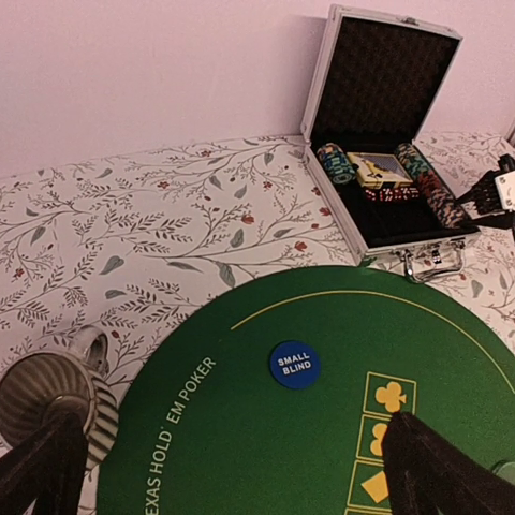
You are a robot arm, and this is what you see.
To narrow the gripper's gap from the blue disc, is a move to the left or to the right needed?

right

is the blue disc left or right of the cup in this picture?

right

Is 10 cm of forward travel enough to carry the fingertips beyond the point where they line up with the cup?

no

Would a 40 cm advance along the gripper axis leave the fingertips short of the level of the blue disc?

no

